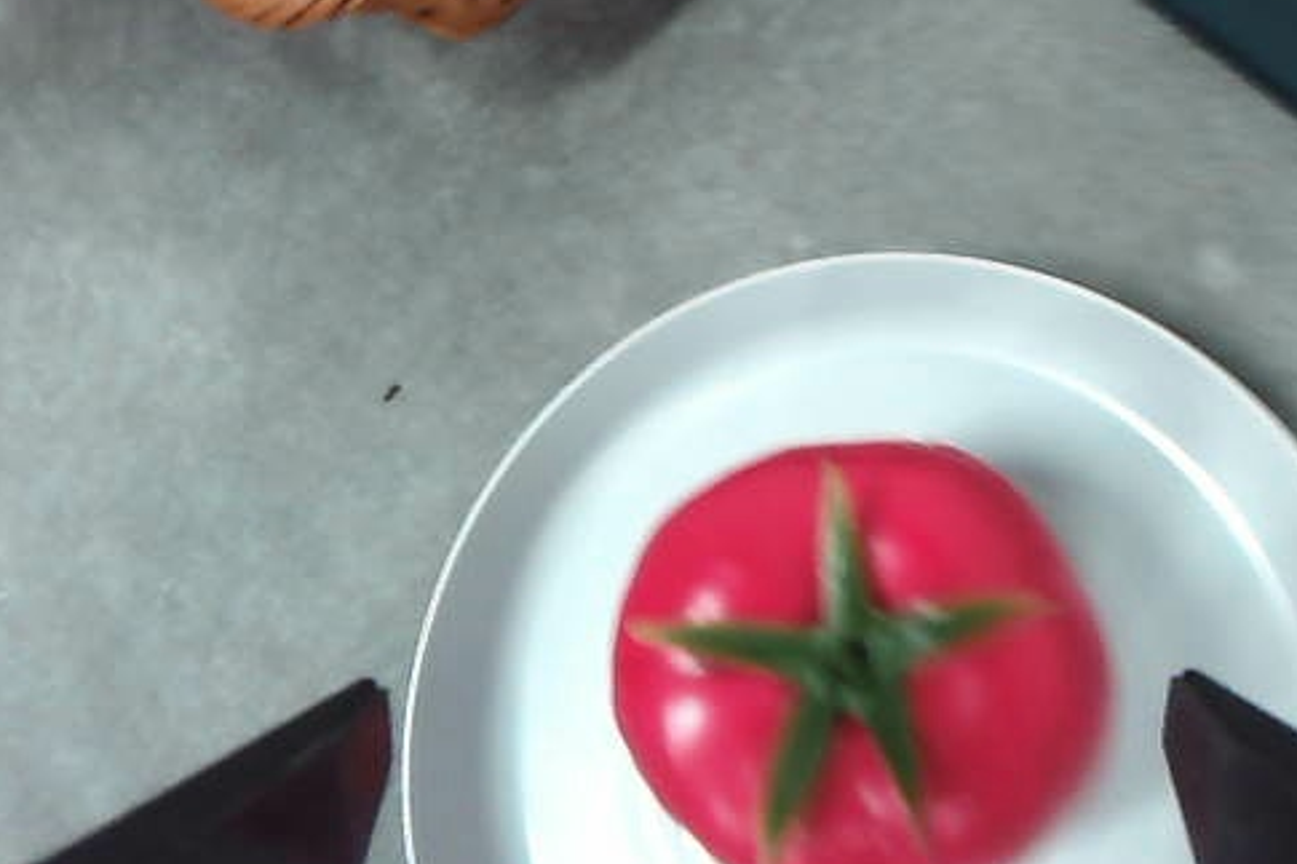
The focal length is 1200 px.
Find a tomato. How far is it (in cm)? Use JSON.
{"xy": [859, 667], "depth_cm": 17.0}
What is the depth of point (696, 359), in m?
0.256
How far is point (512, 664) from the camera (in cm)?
25.4
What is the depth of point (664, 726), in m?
0.180
